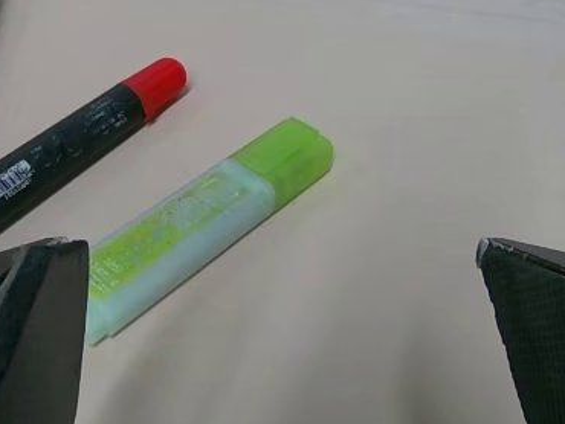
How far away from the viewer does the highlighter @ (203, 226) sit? 180 mm
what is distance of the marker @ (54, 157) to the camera 199 mm
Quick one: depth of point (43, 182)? 196 mm
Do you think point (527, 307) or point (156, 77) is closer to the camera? point (527, 307)
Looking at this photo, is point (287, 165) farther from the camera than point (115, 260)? yes
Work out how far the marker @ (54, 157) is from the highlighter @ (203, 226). 62 mm
